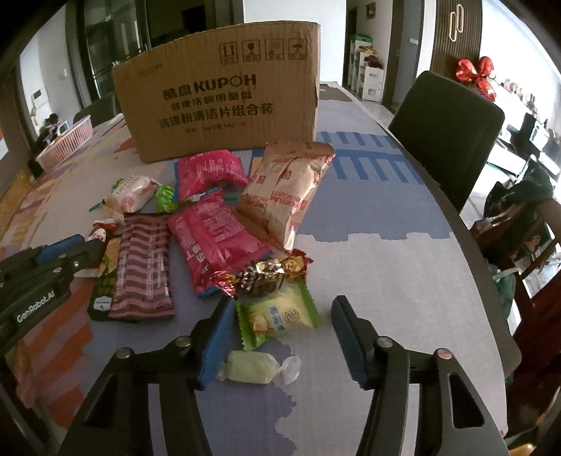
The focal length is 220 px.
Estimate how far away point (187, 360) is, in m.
0.064
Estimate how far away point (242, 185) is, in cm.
18.6
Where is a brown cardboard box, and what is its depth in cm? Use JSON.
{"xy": [242, 86], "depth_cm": 17.1}
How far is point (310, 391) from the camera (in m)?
0.095
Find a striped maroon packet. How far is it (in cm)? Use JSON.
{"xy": [141, 295], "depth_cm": 11.5}
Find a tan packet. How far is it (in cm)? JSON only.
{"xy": [275, 200], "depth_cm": 13.7}
